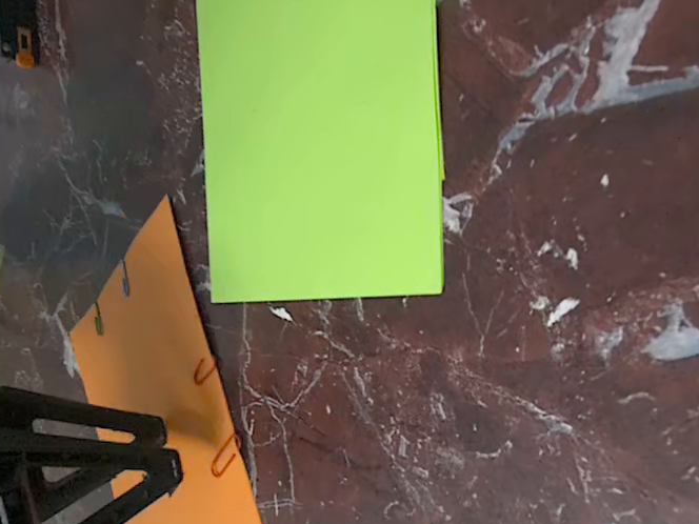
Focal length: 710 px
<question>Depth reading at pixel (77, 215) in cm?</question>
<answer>49.0 cm</answer>
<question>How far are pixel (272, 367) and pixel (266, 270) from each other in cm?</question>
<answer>3.9 cm</answer>
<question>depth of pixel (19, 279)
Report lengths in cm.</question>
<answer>58.1 cm</answer>
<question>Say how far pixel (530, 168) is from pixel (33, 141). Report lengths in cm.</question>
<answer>43.0 cm</answer>
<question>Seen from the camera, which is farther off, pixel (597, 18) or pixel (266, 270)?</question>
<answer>pixel (266, 270)</answer>
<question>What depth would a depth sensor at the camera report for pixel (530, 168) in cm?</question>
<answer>21.3 cm</answer>
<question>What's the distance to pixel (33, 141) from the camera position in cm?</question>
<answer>54.8 cm</answer>
